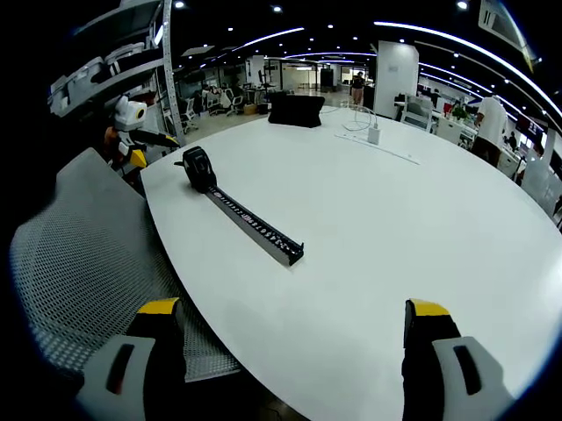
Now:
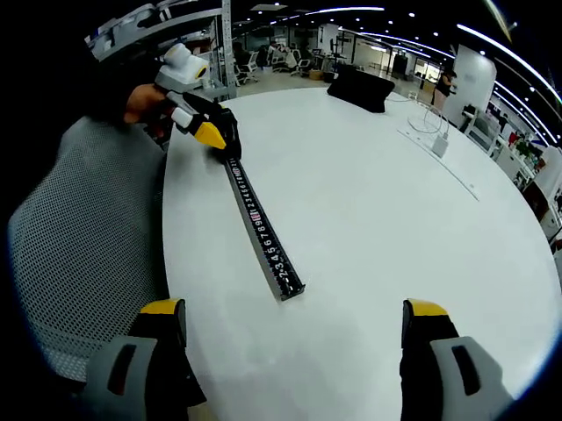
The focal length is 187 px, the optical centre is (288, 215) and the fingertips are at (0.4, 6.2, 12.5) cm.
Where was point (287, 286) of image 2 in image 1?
[289, 252]
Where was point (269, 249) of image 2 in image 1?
[266, 234]
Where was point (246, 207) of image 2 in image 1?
[236, 214]
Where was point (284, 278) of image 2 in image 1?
[285, 248]
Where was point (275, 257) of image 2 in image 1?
[273, 237]
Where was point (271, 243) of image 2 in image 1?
[266, 230]
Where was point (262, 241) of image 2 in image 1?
[258, 231]
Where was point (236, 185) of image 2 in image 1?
[222, 203]
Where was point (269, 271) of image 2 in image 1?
[271, 250]
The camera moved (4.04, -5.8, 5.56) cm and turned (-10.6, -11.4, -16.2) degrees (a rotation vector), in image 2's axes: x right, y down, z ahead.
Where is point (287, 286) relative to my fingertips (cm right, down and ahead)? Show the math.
Same point in image 1: (289, 252)
Lens distortion: small
Without the rotation = (289, 252) rotated by (10.6, 11.4, 16.2) degrees = (320, 222)
Shift in y = 222 − 286 = -64 px
Pixels from centre = 222 − 215 = 7 px
Depth = (focal length × move down − pixels from centre × move ahead) ÷ shift = (187 × (-5.8) − 7 × 5.56) ÷ (-64) = (-1084.6 − 38.92) ÷ (-64) = -1123.52 ÷ (-64) = 17.6 cm
Right of the camera ≈ -0.1 cm
Down from the camera ≈ 7.0 cm
Offset = (right, down, depth) − fingertips = (-0.1, 7.0, 17.6) − (0.4, 6.2, 12.5) = (-0.5, 0.8, 5.1) cm
Is that point where the fingertips would close? no
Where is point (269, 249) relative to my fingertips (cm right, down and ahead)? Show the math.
Same point in image 1: (266, 234)
Lens distortion: small
Without the rotation = (266, 234) rotated by (10.6, 11.4, 16.2) degrees = (303, 198)
Shift in y = 198 − 249 = -51 px
Pixels from centre = 198 − 215 = -17 px
Depth = (focal length × move down − pixels from centre × move ahead) ÷ shift = (187 × (-5.8) − (-17) × 5.56) ÷ (-51) = (-1084.6 − (-94.52)) ÷ (-51) = -990.08 ÷ (-51) = 19.4 cm
Right of the camera = (x − centre x) × depth ÷ focal length = (269 − 288) × 19.4 ÷ 187 = -2.0 cm
Down from the camera = (y − centre y) × depth ÷ focal length = (249 − 215) × 19.4 ÷ 187 = 3.5 cm
Offset = (right, down, depth) − fingertips = (-2.0, 3.5, 19.4) − (0.4, 6.2, 12.5) = (-2.4, -2.7, 6.9) cm
Is that point where the fingertips would close? no
